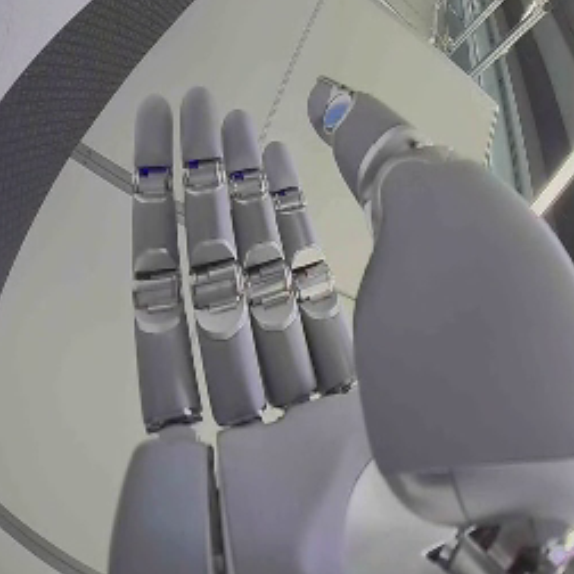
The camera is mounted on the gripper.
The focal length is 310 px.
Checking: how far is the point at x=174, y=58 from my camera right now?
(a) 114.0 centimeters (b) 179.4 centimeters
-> a
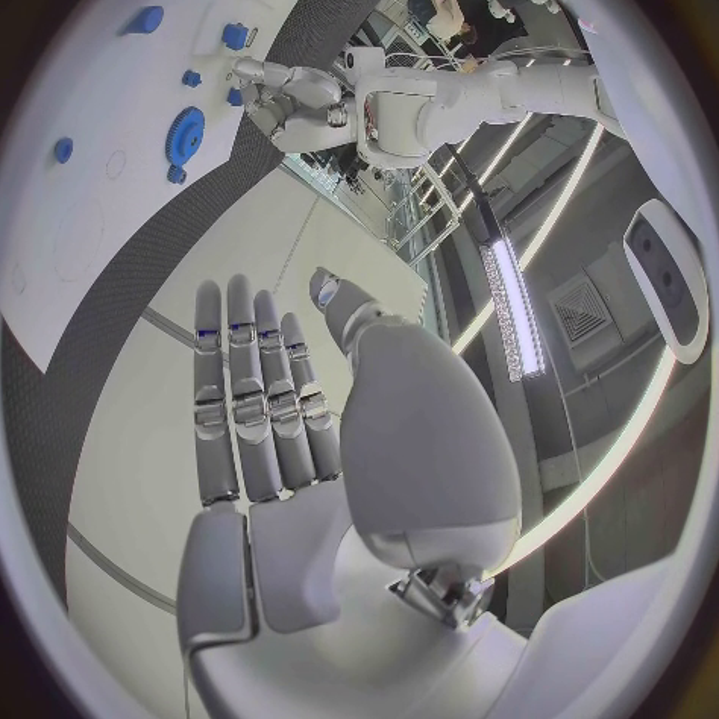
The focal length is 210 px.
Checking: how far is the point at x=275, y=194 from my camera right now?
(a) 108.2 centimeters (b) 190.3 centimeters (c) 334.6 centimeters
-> a
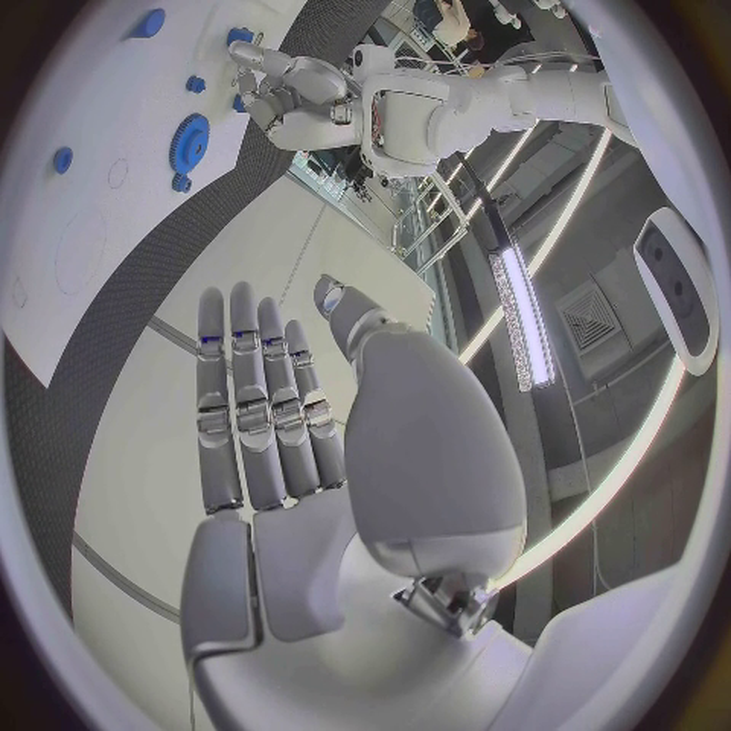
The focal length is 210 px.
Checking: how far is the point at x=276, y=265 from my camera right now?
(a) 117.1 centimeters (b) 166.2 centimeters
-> a
